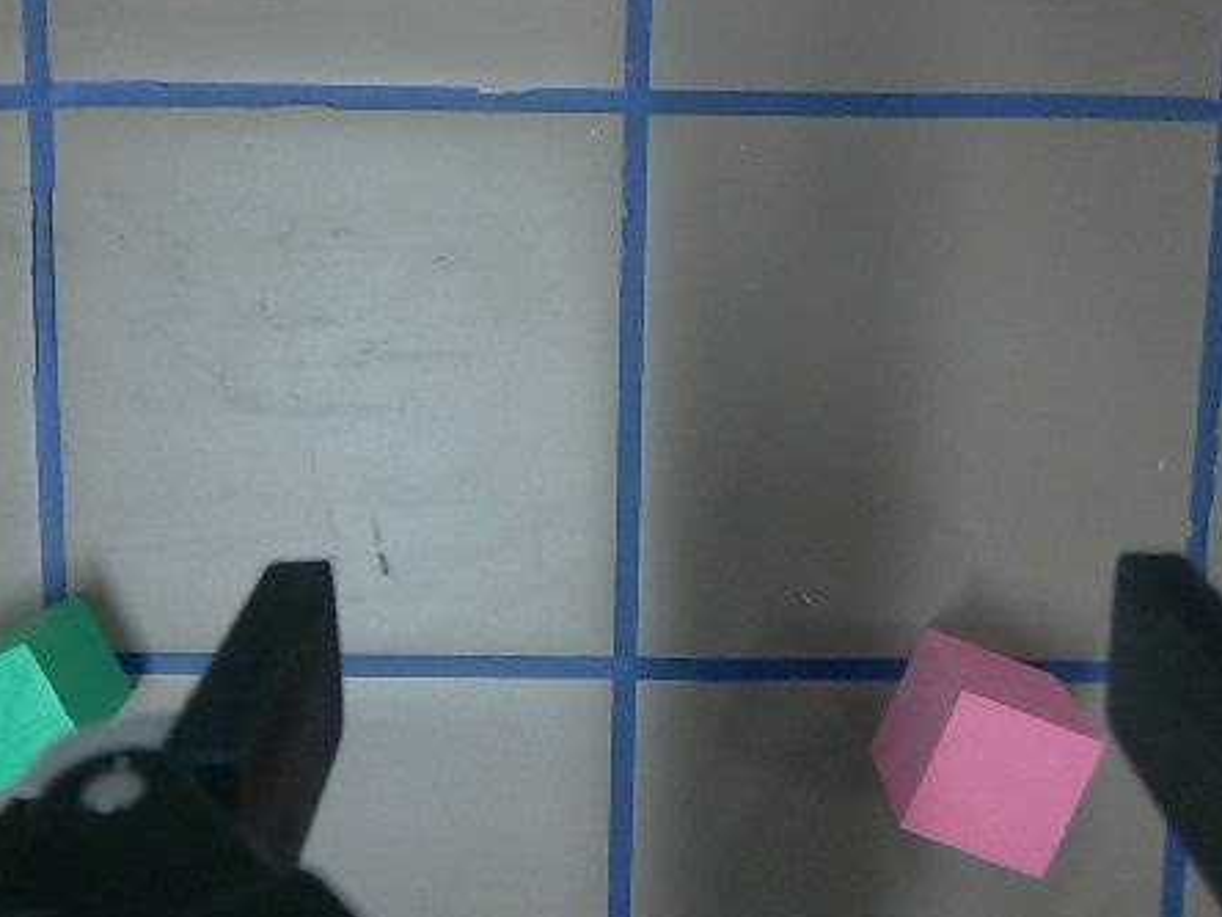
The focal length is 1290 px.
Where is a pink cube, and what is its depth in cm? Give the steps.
Location: (983, 750)
Opposite edges: (888, 715), (1082, 793)
Apparent size = √((1082 - 888)² + (793 - 715)²) = 209 px
Physical size ≈ 8.0 cm
Distance from the camera = focal length · physical size / apparent size = 1290 · 8.0 / 209 = 49.4 cm
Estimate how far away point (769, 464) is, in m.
0.530
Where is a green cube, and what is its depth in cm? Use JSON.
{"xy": [42, 681], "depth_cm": 48.4}
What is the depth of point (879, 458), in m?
0.530
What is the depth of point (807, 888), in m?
0.552
